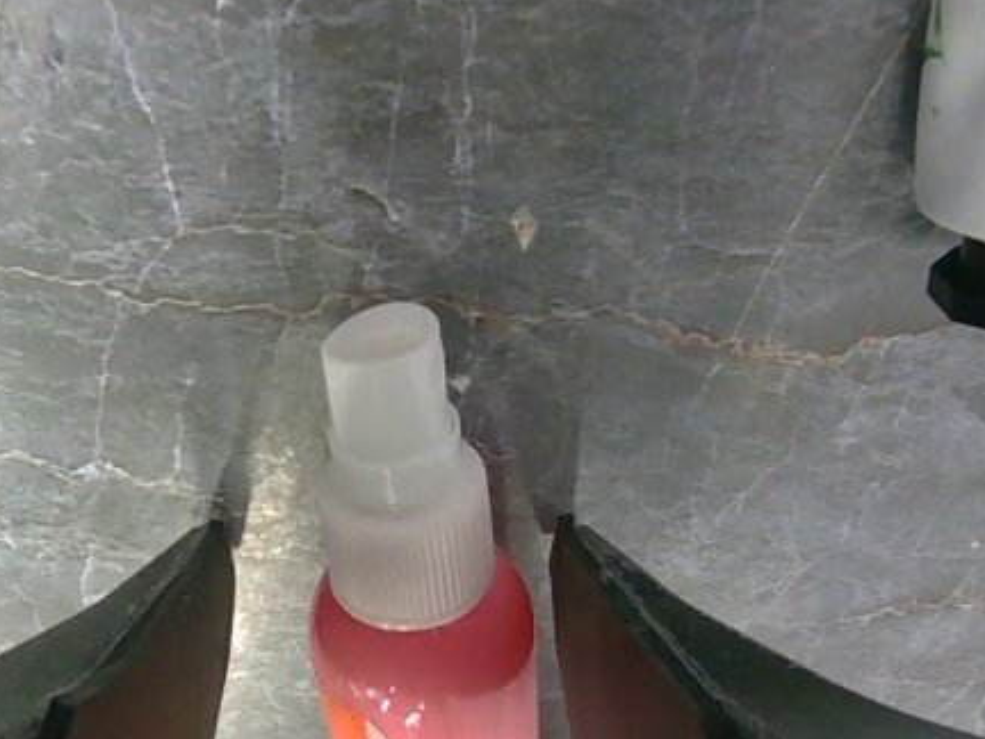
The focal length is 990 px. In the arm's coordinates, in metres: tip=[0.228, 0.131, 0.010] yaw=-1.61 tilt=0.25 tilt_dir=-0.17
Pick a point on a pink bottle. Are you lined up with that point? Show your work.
Pink bottle: at (422, 612)
Spot straight below the gripper: (390, 545)
Error right in the picture: about 0.004 m
Error up in the picture: about 0.006 m, ignoring height (the point only appears below the landing spot because of the viewpoint)
Picture right, in the arm's axes = (cos(yaw), sin(yaw)) = (cos(-1.61), sin(-1.61)) = (-0.039, -0.999)
Picture up, in the arm's axes = (-sin(yaw), cos(yaw)) = (0.999, -0.039)
Move = error right * picture right + error up * picture up = 0.004 * (-0.039, -0.999) + 0.006 * (0.999, -0.039) = (0.006, -0.004) m
Target = tip + move = (0.228, 0.131) + (0.006, -0.004) = (0.234, 0.127) m
Length of the move = sqrt(0.006^2 + (-0.004)^2) = 0.007 m
Lined up (within 0.02 m)? 0.007 < 0.02, so yes
